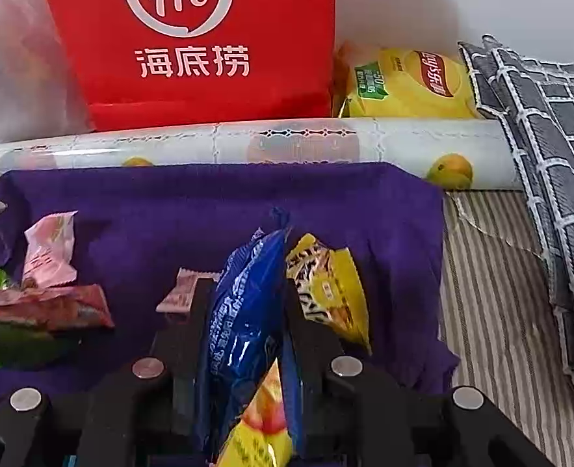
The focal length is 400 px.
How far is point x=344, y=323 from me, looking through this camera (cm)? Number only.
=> 20.8
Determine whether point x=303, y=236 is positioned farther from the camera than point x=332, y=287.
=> yep
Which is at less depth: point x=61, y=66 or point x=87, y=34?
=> point x=87, y=34
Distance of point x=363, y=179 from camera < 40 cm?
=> yep
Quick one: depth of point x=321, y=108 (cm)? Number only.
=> 31.8
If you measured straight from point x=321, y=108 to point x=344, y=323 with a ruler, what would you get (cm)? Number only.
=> 18.6
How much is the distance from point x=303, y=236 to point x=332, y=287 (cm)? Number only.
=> 8.4
